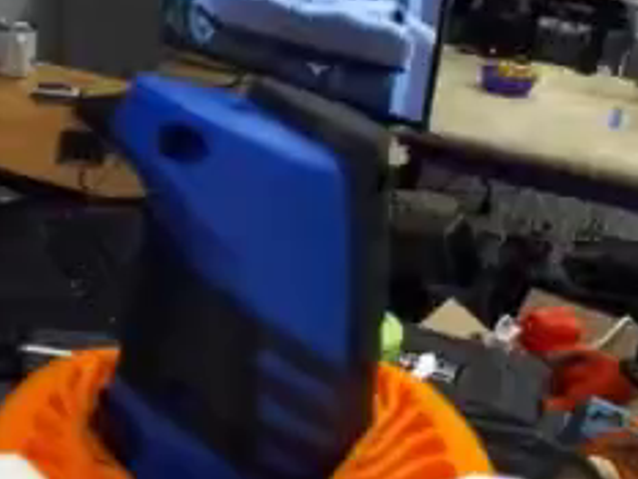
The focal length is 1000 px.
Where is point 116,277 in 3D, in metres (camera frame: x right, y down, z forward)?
(-0.204, 0.038, 0.991)

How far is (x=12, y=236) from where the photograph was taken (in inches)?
40.74

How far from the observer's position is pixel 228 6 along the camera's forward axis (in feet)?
5.380

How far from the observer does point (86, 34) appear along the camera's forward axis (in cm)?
325.7

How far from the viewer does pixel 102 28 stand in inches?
126.98

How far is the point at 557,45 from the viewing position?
14.250ft

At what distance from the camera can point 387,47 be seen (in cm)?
143.7

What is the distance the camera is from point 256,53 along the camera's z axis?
1.612 m

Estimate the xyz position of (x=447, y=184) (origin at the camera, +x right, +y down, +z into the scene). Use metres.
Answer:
(0.375, -0.160, 3.048)

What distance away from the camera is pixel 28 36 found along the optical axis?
190.6 centimetres

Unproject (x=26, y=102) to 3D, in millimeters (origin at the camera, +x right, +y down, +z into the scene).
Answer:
(-527, -247, 1772)

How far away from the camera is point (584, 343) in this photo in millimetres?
1169
